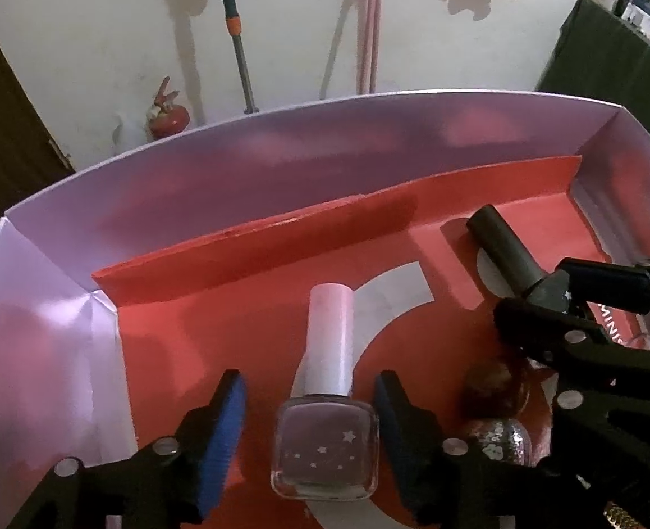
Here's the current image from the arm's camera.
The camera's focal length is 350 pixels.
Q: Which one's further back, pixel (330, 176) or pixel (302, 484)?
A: pixel (330, 176)
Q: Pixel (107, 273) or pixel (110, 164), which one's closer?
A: pixel (110, 164)
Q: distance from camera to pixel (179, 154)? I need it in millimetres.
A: roughly 104 millimeters
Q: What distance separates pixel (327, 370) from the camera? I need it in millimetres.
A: roughly 113 millimeters
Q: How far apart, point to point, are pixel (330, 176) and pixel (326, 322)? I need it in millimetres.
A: roughly 55 millimeters
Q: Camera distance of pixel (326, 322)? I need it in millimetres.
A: roughly 122 millimeters
